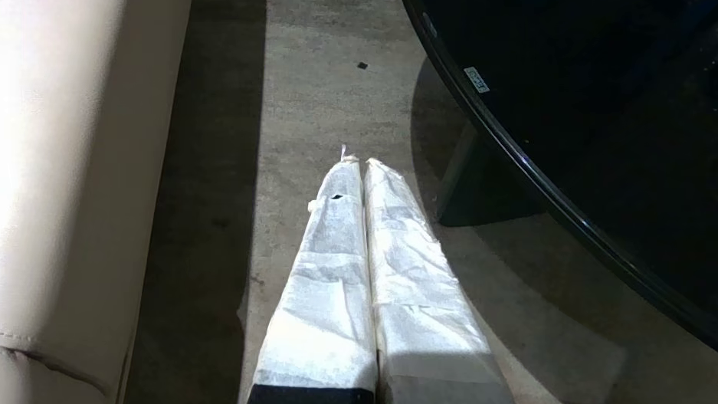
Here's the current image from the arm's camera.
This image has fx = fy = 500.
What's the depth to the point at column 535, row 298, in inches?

31.2 in

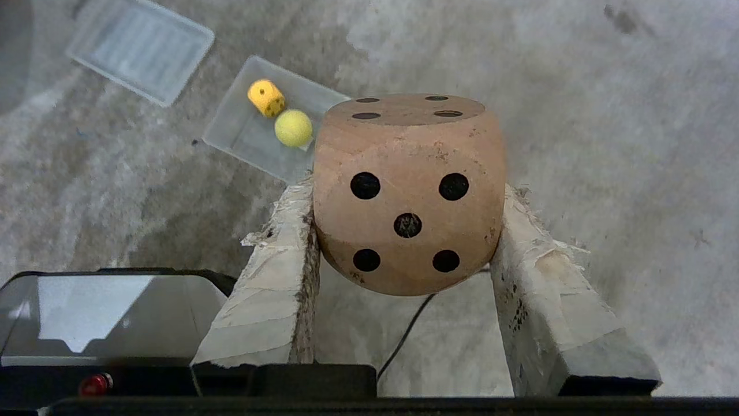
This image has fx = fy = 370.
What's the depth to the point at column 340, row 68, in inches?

28.5 in

